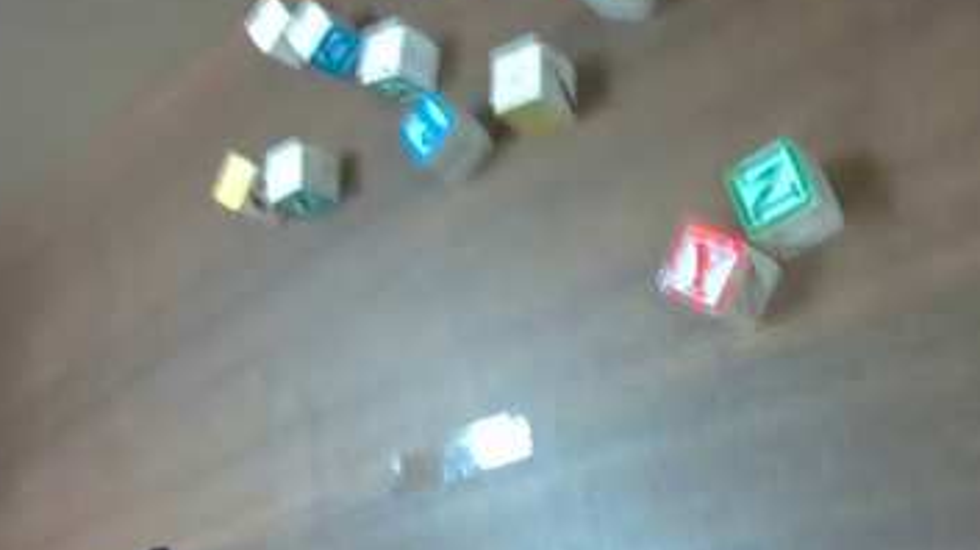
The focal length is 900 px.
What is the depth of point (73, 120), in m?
0.750
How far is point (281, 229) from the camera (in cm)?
57.2
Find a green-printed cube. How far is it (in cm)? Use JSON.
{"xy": [778, 187], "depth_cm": 33.9}
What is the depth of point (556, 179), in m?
0.446
